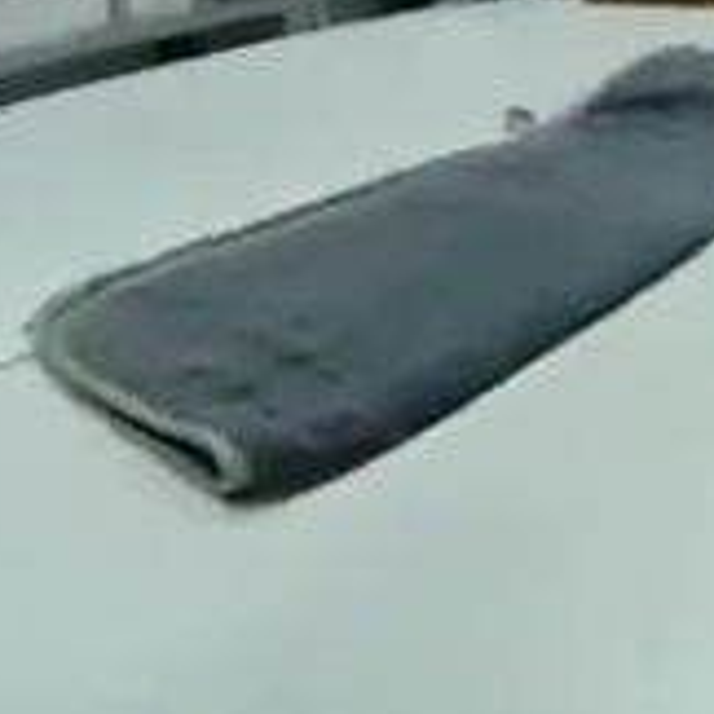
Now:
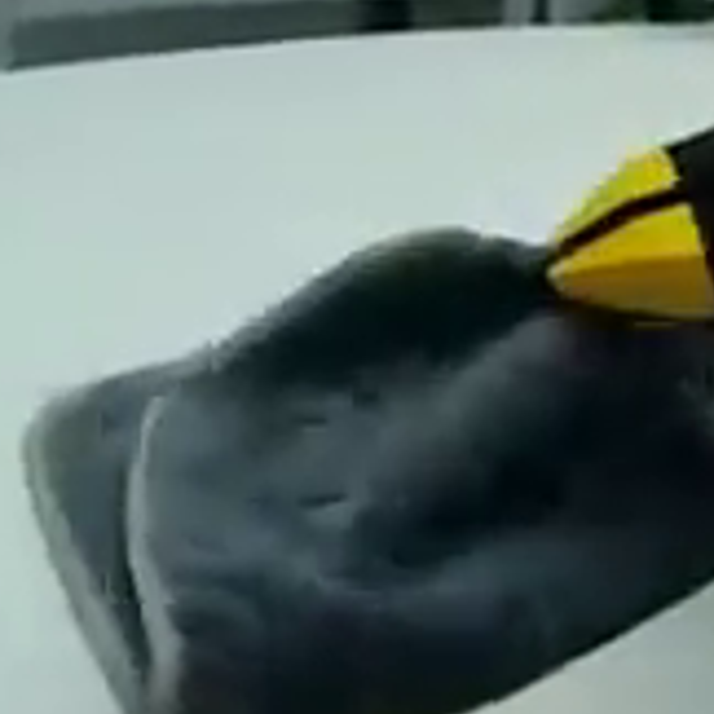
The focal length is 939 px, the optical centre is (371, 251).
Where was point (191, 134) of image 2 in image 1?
out of view
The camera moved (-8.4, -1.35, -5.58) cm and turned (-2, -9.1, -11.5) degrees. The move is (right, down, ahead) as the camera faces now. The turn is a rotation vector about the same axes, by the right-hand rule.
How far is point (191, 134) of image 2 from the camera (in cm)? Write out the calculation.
Match in image 1: out of view, so can't triangulate
Depth ≈ 66.3 cm
